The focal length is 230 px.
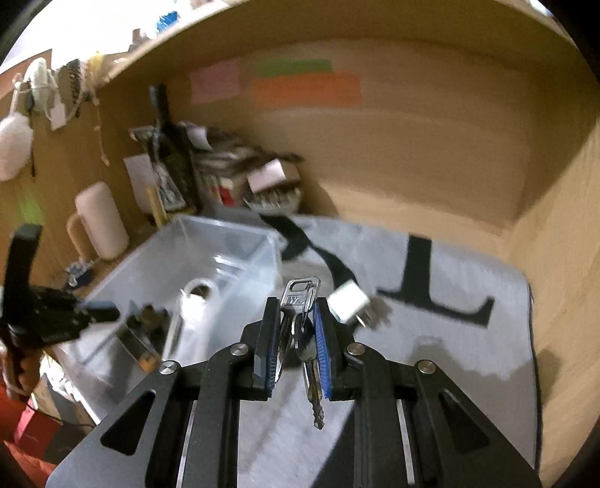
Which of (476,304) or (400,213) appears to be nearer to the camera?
(476,304)

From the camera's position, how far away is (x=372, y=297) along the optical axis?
0.883ft

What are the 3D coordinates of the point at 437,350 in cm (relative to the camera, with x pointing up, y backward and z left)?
(-10.9, -19.8, -15.5)

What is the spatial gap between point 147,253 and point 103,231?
19.8cm

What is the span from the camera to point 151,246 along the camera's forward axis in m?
0.265

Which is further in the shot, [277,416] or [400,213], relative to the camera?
[400,213]

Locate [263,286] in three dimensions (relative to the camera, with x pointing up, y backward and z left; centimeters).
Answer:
(-4.5, -27.7, 3.6)

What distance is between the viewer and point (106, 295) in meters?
0.204

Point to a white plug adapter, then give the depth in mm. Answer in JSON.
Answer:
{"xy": [349, 302], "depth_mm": 229}

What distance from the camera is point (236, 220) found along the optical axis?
1.327 ft

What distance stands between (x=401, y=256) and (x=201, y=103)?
52.2 centimetres

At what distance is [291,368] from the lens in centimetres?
20.5

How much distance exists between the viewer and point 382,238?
355 mm

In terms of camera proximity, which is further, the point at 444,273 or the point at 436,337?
the point at 444,273

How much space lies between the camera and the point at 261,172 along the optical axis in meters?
0.390

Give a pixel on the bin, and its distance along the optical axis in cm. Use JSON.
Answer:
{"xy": [210, 240], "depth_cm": 30.7}

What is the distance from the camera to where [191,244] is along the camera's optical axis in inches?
13.00

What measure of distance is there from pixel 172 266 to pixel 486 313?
0.444 meters

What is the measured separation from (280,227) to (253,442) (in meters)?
0.320
